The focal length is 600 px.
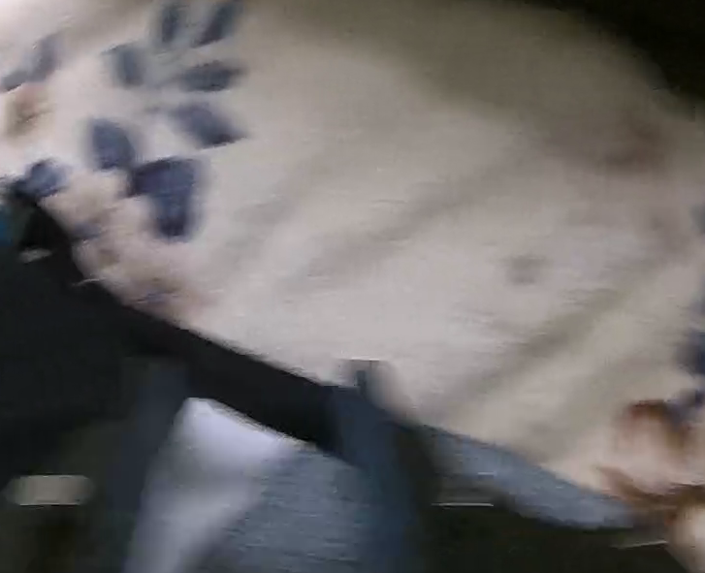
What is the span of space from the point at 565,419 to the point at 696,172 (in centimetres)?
8.4

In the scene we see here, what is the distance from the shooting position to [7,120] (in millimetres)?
219

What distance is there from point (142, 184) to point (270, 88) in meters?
0.058

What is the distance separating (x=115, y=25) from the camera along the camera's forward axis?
0.202 meters

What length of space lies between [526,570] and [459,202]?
0.403ft

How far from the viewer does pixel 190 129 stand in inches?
7.71

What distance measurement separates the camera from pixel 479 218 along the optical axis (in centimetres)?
17.5

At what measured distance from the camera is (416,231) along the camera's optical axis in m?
0.180

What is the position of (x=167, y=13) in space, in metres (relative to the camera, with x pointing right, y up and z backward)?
(-0.067, 0.101, -0.195)

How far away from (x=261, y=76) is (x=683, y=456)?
7.31 inches

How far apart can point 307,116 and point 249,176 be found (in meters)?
0.028

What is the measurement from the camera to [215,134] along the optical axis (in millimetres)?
194

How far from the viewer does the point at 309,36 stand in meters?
0.183

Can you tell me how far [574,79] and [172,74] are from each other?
137mm

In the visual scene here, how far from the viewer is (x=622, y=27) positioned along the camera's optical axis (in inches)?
6.07

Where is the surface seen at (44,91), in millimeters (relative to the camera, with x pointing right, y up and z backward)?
(-126, 79, -212)

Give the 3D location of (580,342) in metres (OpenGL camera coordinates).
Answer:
(0.069, -0.018, -0.170)

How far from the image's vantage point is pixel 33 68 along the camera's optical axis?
214mm
